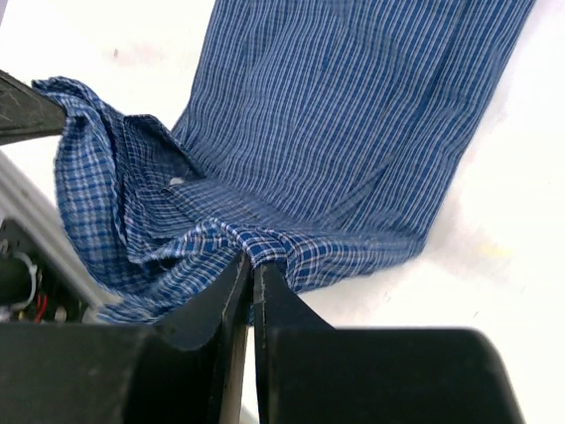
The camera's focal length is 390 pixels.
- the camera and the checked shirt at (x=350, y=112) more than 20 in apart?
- No.
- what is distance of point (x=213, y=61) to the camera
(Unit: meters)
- 0.355 m.
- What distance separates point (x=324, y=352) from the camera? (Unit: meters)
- 0.032 m.
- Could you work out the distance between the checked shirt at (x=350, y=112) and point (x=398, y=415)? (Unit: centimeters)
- 28.6 cm.
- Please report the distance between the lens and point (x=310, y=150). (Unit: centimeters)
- 31.0 cm.
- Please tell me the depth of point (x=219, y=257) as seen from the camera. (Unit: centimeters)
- 19.1 cm.
